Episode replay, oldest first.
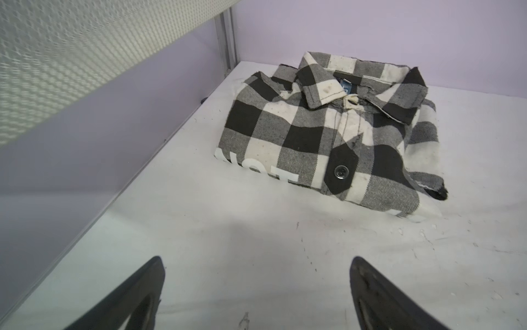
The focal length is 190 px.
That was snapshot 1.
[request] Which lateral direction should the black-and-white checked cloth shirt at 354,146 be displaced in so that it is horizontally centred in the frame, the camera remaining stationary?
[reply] left
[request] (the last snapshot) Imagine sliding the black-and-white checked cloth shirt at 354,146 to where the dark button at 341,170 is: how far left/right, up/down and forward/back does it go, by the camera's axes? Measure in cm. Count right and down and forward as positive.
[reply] (-2, +2, -1)
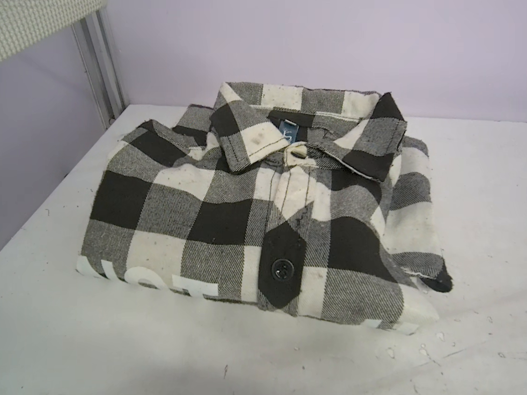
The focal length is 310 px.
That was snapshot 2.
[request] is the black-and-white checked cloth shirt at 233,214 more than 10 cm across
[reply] Yes
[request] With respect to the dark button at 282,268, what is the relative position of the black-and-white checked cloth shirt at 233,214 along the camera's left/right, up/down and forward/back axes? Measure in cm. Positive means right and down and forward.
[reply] (-3, -3, +3)
